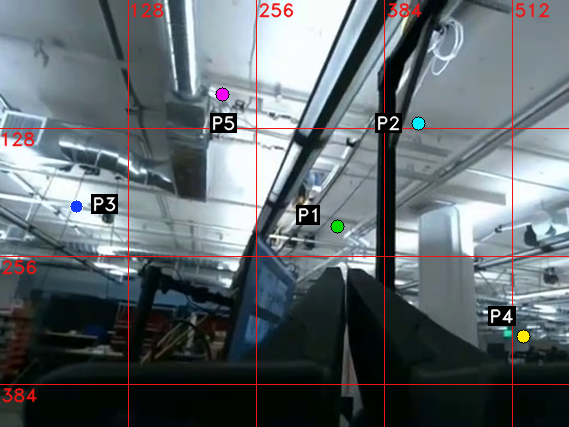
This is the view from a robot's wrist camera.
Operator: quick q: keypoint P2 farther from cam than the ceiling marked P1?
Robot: no
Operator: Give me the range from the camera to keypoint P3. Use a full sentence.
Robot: The distance from the camera to keypoint P3 is 4.6 metres.
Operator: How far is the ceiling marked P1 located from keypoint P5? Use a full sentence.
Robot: distance from the ceiling marked P1 to keypoint P5 is roughly 2.0 metres
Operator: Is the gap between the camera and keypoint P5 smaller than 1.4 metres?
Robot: no
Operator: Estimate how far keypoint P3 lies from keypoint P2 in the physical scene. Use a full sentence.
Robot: The straight-line distance between keypoint P2 and keypoint P3 is 3.9 metres.
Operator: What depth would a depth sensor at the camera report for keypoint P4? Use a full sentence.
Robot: As far as I can tell, keypoint P4 is 4.4 metres from the camera.
